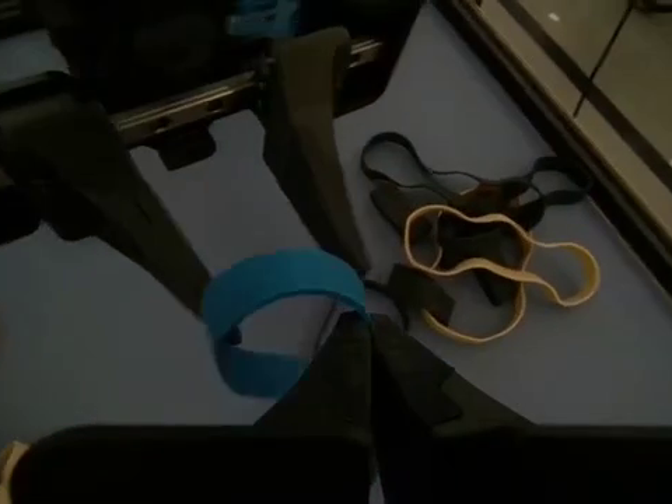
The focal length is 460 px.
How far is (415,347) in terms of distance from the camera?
0.08 metres

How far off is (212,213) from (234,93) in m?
0.21

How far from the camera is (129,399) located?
0.30 metres

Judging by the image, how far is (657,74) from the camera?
166.3 centimetres

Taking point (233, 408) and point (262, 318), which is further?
point (262, 318)

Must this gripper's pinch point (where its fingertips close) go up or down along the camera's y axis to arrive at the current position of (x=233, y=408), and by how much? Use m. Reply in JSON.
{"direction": "down", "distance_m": 0.085}

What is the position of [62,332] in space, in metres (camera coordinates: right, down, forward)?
(-0.195, 0.057, 0.317)

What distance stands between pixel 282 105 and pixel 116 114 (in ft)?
0.18

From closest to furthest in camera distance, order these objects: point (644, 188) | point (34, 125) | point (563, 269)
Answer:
point (34, 125) → point (563, 269) → point (644, 188)

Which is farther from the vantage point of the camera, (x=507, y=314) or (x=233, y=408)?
(x=507, y=314)

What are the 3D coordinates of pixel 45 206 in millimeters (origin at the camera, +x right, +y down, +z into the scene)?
(-87, -14, 134)

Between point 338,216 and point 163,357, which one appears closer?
point 338,216

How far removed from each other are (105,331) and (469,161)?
321 millimetres

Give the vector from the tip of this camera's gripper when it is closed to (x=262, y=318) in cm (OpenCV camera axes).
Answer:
(-6.1, 2.9, 22.1)

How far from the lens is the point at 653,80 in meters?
1.65

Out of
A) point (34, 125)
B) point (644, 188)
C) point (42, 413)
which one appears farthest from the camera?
point (644, 188)

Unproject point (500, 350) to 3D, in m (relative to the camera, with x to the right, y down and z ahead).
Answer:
(0.118, 0.071, 0.330)

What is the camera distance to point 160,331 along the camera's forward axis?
0.32 m

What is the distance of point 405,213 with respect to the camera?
13.99 inches

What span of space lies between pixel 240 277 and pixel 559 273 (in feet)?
1.05

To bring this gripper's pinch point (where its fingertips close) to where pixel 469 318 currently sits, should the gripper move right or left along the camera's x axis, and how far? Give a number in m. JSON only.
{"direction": "right", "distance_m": 0.090}

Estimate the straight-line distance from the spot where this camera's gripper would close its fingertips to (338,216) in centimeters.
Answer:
4.9

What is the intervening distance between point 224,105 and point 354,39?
2.33 inches

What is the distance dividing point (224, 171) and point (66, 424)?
0.22 m

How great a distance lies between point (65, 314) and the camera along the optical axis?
0.32 m

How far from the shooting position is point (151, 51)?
0.14 m

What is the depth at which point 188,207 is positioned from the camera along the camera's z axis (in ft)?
1.20
